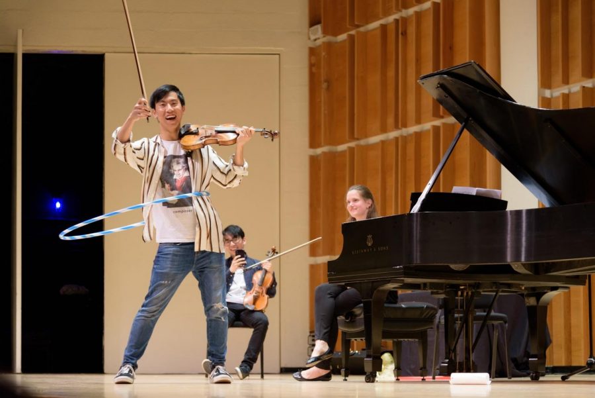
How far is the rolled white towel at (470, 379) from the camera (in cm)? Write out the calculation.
Endpoints: (449, 378), (490, 378)
True span ≈ 18.7 cm
Apparent span = 490 - 449 = 41 px
Focal length ≈ 1690 px
Distance = focal length · true span / apparent span = 1690 · 18.7 / 41 = 770.8 cm
